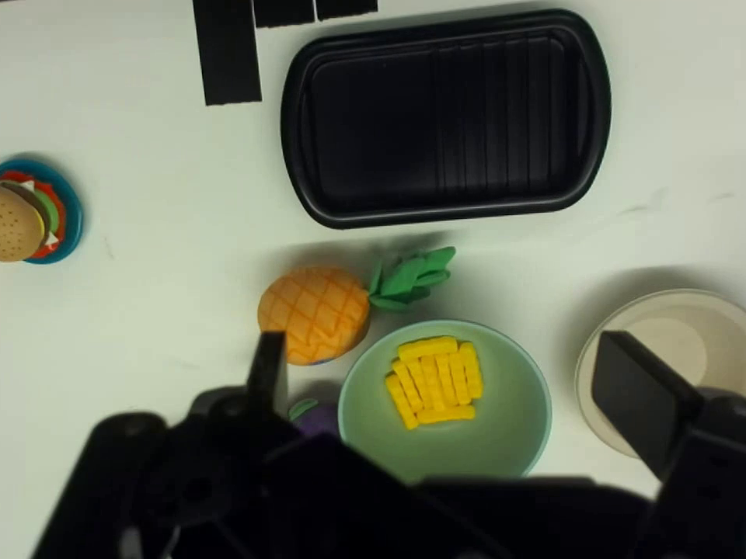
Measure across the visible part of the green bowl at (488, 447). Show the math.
Actual size ≈ 16.7 cm
Edges: (339, 407), (547, 394)
Size in pixels = √((547 - 339)² + (407 - 394)²) = 208 px
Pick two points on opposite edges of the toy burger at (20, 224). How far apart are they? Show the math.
Actual size ≈ 9.2 cm
Edges: (19, 260), (24, 160)
Size in pixels = √((24 - 19)² + (260 - 160)²) = 100 px
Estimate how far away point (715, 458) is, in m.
0.09
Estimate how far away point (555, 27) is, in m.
0.43
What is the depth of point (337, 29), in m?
0.47
